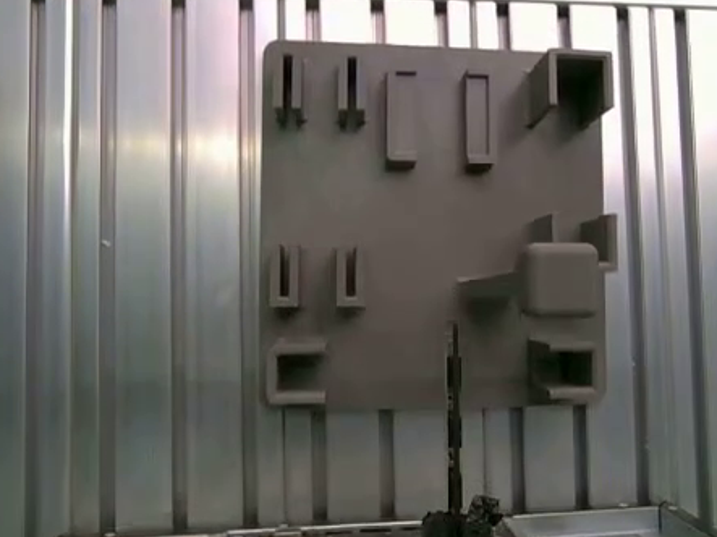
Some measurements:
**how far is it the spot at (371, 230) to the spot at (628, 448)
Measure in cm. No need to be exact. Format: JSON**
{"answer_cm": 21}

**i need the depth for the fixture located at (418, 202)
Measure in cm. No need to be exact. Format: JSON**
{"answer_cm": 38}

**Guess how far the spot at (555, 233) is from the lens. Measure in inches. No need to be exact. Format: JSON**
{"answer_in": 13}

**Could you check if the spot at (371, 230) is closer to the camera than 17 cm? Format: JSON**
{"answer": false}

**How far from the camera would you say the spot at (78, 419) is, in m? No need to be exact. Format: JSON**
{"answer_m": 0.37}

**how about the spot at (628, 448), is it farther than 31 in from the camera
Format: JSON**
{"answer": false}

